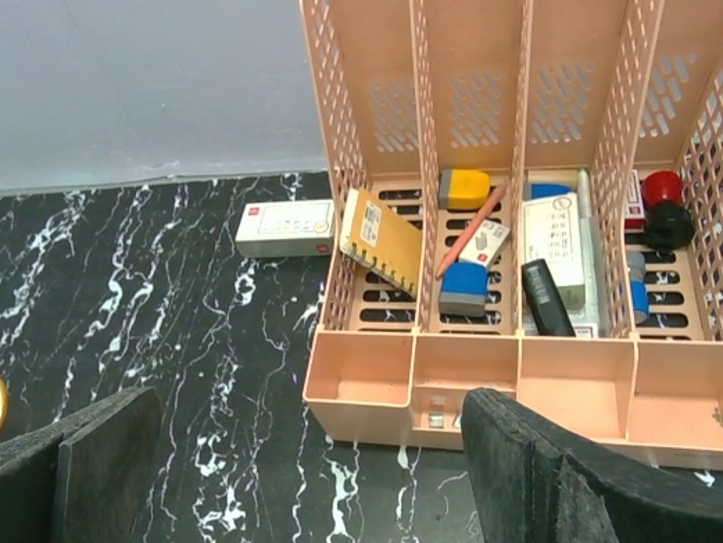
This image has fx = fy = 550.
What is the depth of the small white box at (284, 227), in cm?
61.0
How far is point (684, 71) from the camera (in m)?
0.47
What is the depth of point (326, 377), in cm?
46.9
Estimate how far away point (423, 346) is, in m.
0.43
